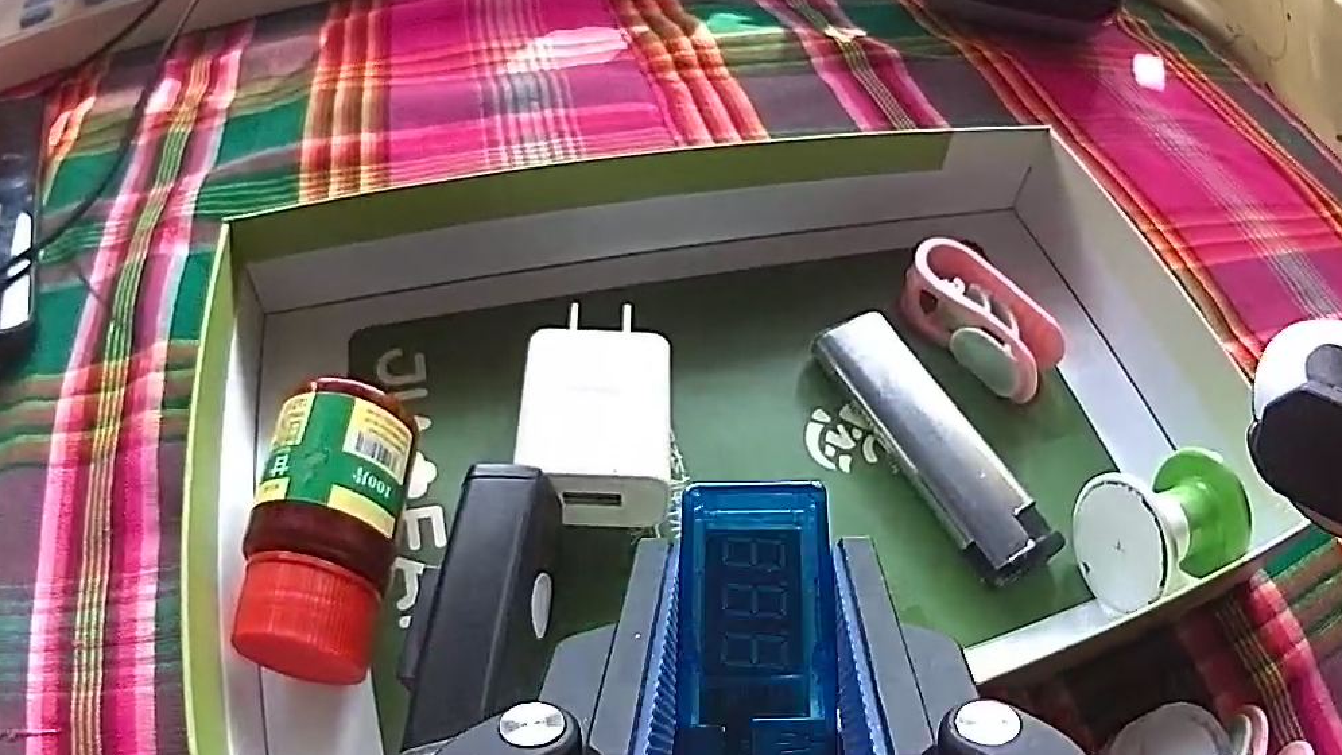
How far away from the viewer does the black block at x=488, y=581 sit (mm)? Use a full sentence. From where the picture was taken, the black block at x=488, y=581 is about 137 mm away.
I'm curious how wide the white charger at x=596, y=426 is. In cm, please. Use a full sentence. The white charger at x=596, y=426 measures 3.2 cm across.
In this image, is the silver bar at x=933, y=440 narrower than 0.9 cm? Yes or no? No.
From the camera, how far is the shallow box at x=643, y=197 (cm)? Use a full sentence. The distance from the camera to the shallow box at x=643, y=197 is 21.4 cm.
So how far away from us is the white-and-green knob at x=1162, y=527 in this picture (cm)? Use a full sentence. Along the camera's viewing axis, the white-and-green knob at x=1162, y=527 is 15.4 cm out.
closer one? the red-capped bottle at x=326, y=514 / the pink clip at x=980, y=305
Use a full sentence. Between the red-capped bottle at x=326, y=514 and the pink clip at x=980, y=305, the lens is nearest to the red-capped bottle.
